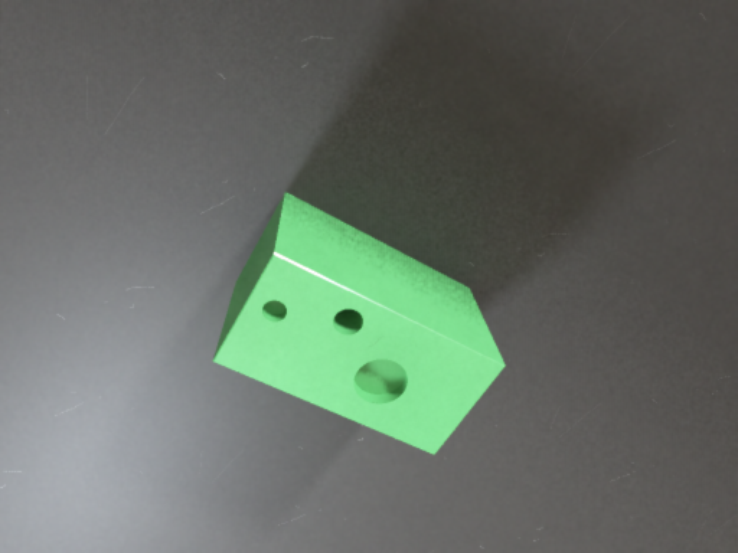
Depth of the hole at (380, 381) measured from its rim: 0.007 meters
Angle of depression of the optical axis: 64°
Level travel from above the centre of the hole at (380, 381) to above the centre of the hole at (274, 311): 0.056 meters
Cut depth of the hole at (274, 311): 0.006 meters
